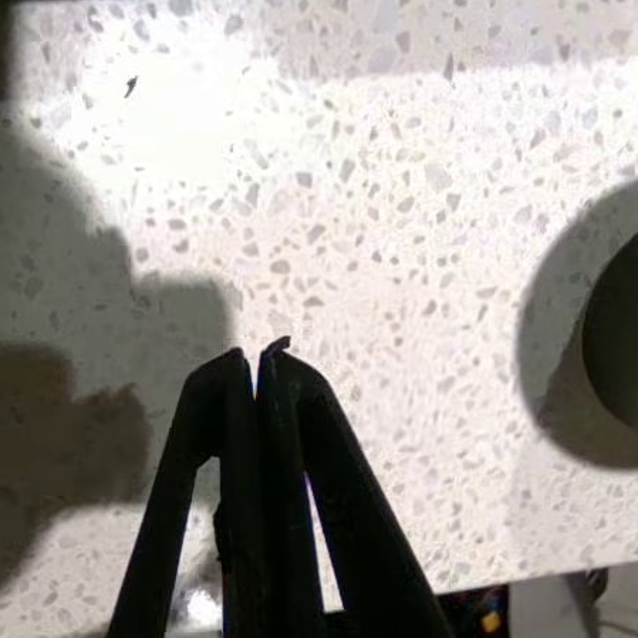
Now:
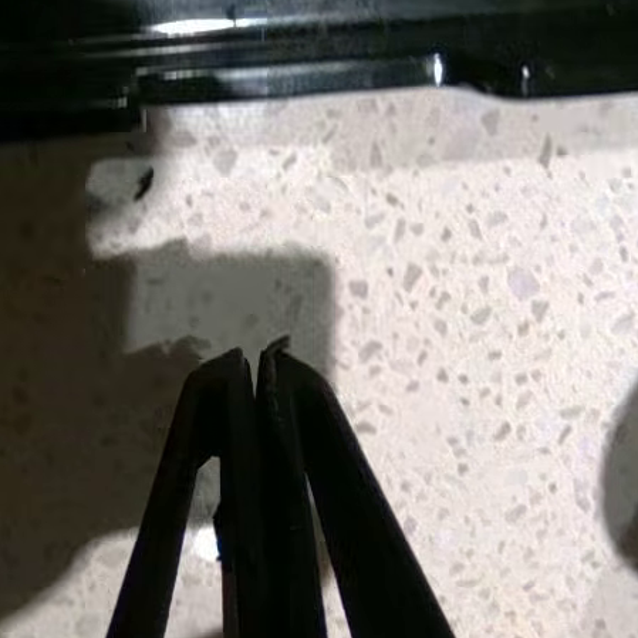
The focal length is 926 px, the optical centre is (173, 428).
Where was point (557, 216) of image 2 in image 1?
[462, 121]
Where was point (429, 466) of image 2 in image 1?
[370, 338]
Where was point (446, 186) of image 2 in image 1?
[371, 94]
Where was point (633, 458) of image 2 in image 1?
[541, 336]
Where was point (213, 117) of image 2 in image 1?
[185, 32]
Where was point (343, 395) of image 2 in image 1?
[295, 271]
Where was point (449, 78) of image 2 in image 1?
out of view
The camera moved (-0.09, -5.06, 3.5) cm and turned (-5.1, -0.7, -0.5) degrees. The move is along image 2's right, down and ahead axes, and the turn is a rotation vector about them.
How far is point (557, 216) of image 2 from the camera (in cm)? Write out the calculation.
Same point in image 1: (462, 121)
Lens distortion: small
Without the rotation = (462, 121) rotated by (5.1, 0.7, 0.5) degrees = (488, 28)
Disparity in y = 28 - 216 = -188 px
Pixels from centre = 28 - 428 = -400 px
Depth = (focal length * move down - pixels from centre * move ahead) / disparity = (926 * (-5.06) - (-400) * 3.5) / (-188) = (-4685.56 - (-1400)) / (-188) = -3285.56 / (-188) = 17.5 cm
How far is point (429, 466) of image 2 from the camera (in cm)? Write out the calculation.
Same point in image 1: (370, 338)
Lens distortion: small
Without the rotation = (370, 338) rotated by (5.1, 0.7, 0.5) degrees = (386, 255)
Disparity in y = 255 - 466 = -211 px
Pixels from centre = 255 - 428 = -173 px
Depth = (focal length * move down - pixels from centre * move ahead) / disparity = (926 * (-5.06) - (-173) * 3.5) / (-211) = (-4685.56 - (-605.5)) / (-211) = -4080.06 / (-211) = 19.3 cm
